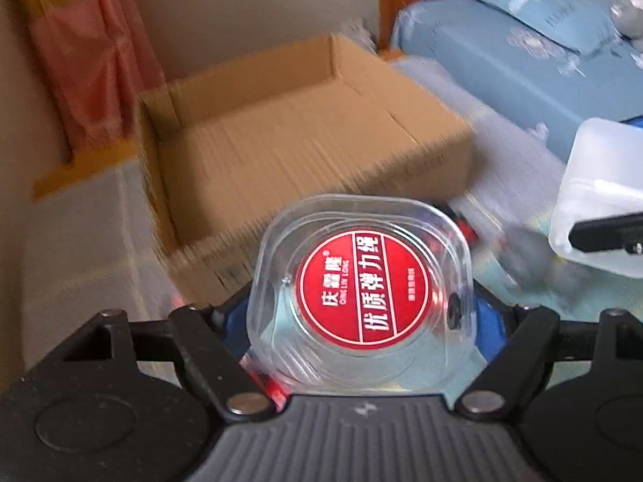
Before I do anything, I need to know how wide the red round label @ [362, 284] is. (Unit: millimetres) 41 mm.
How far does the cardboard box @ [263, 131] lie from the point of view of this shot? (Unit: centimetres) 41.5 cm.
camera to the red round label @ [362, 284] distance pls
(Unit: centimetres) 12.1 cm.
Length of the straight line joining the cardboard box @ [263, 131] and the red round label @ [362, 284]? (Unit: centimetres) 32.6 cm.
